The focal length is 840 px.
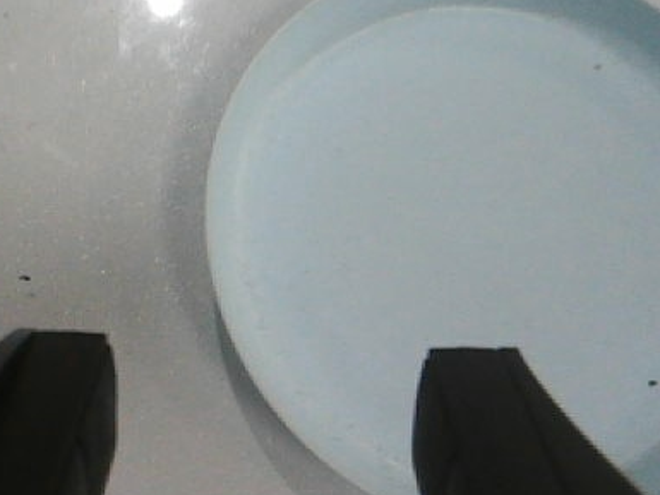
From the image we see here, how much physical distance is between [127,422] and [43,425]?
0.557 ft

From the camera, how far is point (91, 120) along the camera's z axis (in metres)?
0.28

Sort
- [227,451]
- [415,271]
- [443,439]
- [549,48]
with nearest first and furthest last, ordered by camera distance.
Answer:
[443,439] → [227,451] → [415,271] → [549,48]

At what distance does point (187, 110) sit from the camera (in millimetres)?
284

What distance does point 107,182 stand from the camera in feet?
0.90

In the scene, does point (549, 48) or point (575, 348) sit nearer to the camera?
point (575, 348)

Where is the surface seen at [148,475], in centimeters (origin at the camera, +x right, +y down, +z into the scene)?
(-5.5, 6.8, 25.4)

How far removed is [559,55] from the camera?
30.6 cm

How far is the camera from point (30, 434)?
0.09 metres

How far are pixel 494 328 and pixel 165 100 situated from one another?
0.439ft

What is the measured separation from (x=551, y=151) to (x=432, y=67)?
50mm

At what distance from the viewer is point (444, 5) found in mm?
305

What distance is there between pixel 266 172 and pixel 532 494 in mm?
206

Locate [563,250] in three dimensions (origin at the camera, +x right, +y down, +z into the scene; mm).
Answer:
(78, 1, 288)

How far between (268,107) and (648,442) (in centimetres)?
16.4

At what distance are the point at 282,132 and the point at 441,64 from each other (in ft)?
0.21

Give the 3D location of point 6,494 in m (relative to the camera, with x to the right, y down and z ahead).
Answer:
(-0.032, 0.024, 0.083)

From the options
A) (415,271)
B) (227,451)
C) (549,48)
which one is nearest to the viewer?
(227,451)

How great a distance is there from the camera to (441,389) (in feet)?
0.34

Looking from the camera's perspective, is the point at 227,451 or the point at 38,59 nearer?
the point at 227,451

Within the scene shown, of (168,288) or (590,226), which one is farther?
(590,226)

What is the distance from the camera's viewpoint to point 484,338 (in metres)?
0.28

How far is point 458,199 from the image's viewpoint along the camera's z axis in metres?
0.29
